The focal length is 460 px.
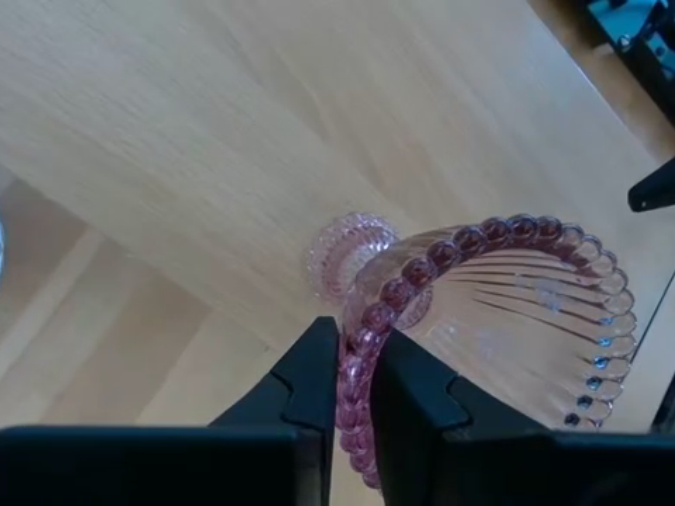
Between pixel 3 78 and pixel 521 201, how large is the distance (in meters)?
0.208

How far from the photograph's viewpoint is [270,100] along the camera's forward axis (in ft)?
0.544

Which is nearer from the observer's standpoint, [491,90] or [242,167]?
[242,167]

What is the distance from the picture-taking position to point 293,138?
0.170 meters

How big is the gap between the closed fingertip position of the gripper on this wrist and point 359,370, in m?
0.023

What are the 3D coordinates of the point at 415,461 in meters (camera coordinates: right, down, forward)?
(0.011, 0.030, 0.067)

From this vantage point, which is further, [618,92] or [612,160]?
[618,92]

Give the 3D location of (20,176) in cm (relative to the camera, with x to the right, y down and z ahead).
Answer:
(-9.8, -2.4, 13.3)

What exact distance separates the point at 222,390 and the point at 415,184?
0.657ft

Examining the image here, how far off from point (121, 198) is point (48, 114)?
3.3 centimetres

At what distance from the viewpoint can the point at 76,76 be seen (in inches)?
5.45

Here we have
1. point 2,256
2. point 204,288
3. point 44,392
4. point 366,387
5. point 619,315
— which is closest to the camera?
point 366,387

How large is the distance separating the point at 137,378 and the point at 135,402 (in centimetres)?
1.6

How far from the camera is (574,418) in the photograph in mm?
110

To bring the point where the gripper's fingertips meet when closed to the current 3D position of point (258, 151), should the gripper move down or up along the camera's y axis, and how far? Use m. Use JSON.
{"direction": "up", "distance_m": 0.057}

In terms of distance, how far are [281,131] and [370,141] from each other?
37 mm

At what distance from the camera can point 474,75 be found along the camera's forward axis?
20.5 centimetres

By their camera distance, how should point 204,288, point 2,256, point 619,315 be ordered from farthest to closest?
1. point 2,256
2. point 204,288
3. point 619,315

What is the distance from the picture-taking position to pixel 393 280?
3.53 inches

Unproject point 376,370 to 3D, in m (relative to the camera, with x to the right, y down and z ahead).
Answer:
(0.007, 0.022, 0.086)

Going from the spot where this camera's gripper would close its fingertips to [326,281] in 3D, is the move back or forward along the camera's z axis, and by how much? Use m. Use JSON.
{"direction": "forward", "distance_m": 0.060}

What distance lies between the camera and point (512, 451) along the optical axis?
4.2cm

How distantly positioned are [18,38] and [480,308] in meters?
0.159

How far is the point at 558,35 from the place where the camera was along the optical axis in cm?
43.0

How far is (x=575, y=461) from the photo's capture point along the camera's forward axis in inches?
1.42

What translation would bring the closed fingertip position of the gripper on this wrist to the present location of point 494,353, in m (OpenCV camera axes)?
(0.040, 0.007, 0.014)

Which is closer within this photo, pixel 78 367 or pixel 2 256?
pixel 2 256
